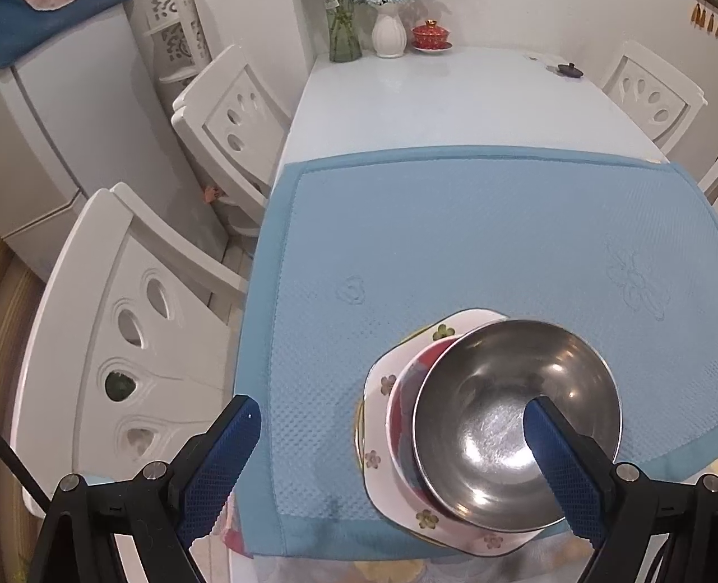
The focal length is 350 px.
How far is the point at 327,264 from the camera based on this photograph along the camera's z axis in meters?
0.382

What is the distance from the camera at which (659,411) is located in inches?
9.04

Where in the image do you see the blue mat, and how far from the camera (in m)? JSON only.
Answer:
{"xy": [494, 243], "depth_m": 0.367}

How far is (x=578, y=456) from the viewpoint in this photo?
7.0 cm

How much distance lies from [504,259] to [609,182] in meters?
0.261

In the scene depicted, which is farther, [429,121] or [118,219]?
[429,121]

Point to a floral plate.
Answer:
(387, 456)

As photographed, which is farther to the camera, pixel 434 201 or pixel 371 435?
pixel 434 201

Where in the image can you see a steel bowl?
(510, 423)

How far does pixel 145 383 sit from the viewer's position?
1.022ft

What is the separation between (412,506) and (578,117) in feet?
2.435

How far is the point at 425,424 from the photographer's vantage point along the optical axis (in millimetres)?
151

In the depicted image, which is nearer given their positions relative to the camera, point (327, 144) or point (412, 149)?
point (412, 149)

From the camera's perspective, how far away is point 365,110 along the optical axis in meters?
0.610

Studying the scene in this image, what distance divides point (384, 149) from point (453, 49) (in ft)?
2.028

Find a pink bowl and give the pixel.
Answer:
(405,406)

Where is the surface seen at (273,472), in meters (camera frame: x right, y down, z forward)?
(-0.078, 0.157, 0.264)

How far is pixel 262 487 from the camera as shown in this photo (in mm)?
257

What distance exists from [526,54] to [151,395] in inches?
46.65

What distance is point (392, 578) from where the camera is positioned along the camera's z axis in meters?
0.204

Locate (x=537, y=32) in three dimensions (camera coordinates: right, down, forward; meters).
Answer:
(0.513, -0.797, 0.708)
